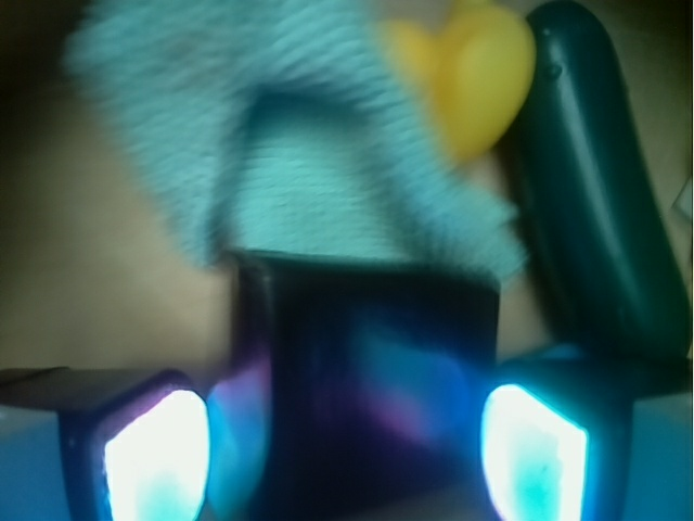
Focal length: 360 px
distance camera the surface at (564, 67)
Approx. 80 mm
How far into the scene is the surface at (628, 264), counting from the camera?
Approx. 76 mm
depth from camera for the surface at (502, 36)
Approx. 80 mm
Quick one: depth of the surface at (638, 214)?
Approx. 77 mm
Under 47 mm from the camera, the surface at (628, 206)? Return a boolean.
False
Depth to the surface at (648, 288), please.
Approx. 74 mm
